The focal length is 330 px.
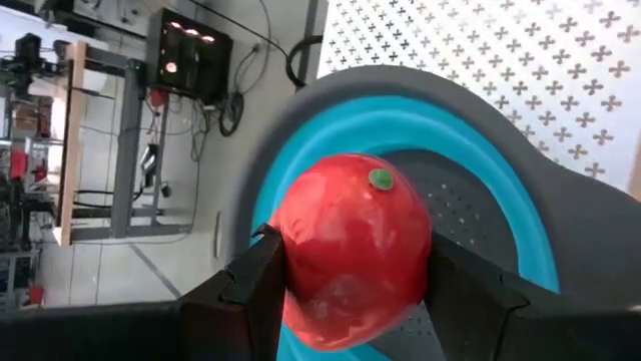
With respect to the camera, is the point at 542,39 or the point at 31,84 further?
the point at 31,84

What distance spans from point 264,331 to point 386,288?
0.109 ft

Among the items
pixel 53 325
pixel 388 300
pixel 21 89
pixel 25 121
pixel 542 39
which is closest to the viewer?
pixel 53 325

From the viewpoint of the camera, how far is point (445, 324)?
0.273ft

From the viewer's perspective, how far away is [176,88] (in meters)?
2.123

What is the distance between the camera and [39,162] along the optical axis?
2.211 m

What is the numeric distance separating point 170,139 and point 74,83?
1.064 m

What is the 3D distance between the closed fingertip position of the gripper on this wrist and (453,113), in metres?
0.068

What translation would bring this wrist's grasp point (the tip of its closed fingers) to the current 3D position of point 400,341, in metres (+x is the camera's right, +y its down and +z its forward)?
(0.039, 0.081, 0.096)

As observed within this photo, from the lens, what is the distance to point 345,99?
0.575ft

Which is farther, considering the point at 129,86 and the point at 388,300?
the point at 129,86

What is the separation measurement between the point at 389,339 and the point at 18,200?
109.12 inches

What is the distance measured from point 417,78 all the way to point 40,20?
11.100ft

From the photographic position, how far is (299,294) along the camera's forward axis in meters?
0.090

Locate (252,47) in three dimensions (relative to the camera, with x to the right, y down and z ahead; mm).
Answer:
(-460, -894, 2123)

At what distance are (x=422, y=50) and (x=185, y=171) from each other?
2794mm

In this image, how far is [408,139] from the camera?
190mm

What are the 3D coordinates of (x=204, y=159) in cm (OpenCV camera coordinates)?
(-91.5, -18.5, 250.8)

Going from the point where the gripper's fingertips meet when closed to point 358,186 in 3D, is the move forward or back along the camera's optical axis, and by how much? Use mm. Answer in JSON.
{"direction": "back", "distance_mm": 23}

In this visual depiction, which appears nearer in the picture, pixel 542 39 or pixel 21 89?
pixel 542 39

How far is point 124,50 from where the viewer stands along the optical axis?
2.506 metres

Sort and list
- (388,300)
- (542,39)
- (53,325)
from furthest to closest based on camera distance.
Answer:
(542,39) → (388,300) → (53,325)

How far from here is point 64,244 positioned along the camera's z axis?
6.727 feet

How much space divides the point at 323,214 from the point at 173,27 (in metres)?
2.404

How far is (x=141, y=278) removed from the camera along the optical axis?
132.43 inches

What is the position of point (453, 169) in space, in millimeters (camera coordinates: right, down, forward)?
(76, -8, 189)

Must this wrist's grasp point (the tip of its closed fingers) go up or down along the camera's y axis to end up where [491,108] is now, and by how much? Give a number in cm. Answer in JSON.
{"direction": "up", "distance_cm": 4.5}
